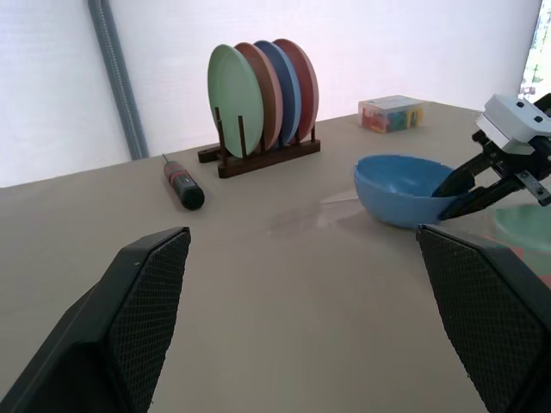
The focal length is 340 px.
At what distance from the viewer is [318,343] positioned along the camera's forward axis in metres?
0.269

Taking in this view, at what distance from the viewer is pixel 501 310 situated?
67mm

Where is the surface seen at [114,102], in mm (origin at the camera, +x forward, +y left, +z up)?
(868, 420, 280)

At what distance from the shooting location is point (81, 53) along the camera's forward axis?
0.787 metres

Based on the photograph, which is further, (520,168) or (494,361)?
(520,168)

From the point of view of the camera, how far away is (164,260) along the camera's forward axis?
0.271 feet

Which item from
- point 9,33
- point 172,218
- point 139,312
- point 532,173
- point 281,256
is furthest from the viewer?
point 9,33

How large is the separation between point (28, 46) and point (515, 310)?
0.977 m

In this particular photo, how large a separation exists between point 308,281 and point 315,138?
16.06 inches

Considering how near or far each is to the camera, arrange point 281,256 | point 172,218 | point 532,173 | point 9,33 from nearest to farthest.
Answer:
point 532,173, point 281,256, point 172,218, point 9,33

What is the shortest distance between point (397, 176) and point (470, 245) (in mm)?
401

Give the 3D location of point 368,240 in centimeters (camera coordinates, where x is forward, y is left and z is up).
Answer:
(39.0, -10.6, -3.5)

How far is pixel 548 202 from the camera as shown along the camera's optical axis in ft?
0.976

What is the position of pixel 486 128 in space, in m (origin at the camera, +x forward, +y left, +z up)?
(0.305, -0.193, 0.075)

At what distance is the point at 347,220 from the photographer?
0.433 m

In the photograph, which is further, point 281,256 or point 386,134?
point 386,134

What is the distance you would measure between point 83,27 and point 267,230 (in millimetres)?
711

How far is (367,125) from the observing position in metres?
0.772

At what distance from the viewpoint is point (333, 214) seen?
45.0 cm

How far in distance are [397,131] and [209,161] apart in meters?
0.413

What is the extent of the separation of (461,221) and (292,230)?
0.200 metres

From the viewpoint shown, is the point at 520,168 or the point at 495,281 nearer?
the point at 495,281

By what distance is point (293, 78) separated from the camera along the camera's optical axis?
0.554 meters
